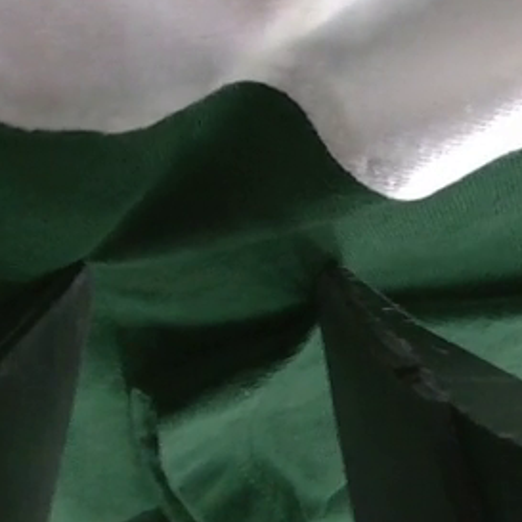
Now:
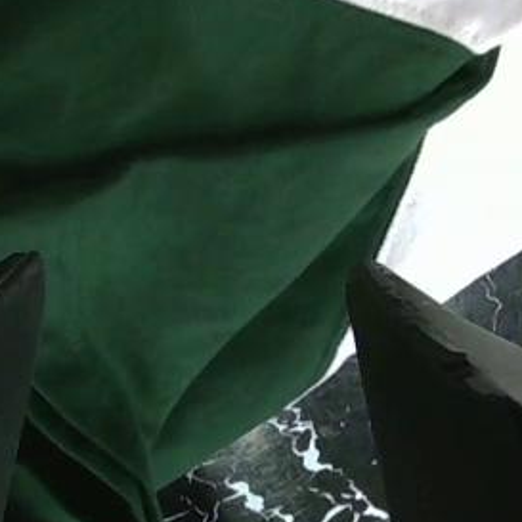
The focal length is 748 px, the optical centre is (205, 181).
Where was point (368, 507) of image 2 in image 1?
hidden
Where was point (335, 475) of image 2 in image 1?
hidden
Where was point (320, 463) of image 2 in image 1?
hidden
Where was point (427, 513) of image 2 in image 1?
on the gripper
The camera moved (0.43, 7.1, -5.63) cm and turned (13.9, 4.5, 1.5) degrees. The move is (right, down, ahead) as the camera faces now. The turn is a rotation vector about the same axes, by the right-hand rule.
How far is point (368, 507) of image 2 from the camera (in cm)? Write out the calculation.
In image 1: hidden, so can't triangulate
Estimated depth ≈ 35.6 cm
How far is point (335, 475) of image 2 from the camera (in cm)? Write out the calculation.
In image 1: hidden, so can't triangulate
Estimated depth ≈ 33.2 cm
